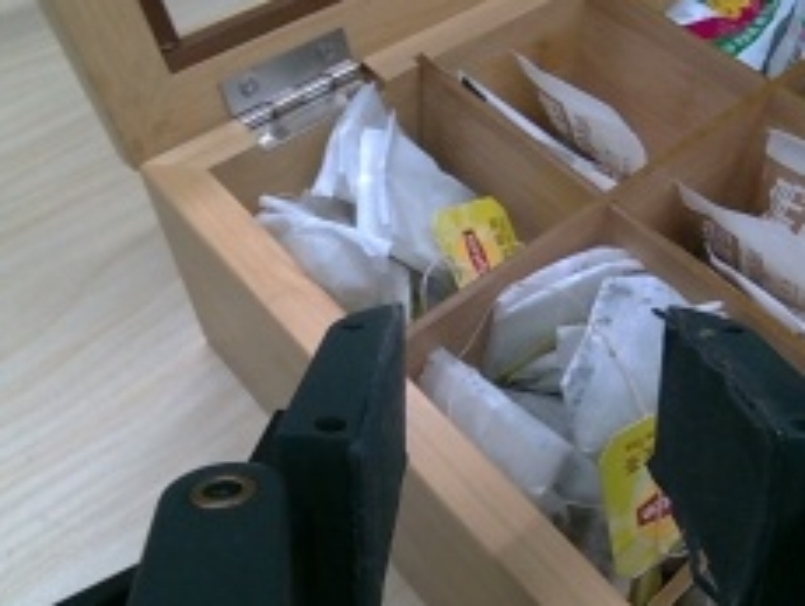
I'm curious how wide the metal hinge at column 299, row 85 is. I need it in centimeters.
Best guess: 1.9 centimeters.
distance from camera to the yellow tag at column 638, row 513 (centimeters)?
About 14.2 centimeters from the camera.
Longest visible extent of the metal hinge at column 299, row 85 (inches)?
Best guess, 1.4 inches.
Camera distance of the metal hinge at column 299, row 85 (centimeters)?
I'd estimate 20.3 centimeters.
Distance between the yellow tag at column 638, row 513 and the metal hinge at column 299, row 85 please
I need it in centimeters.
About 14.0 centimeters, straight-line.
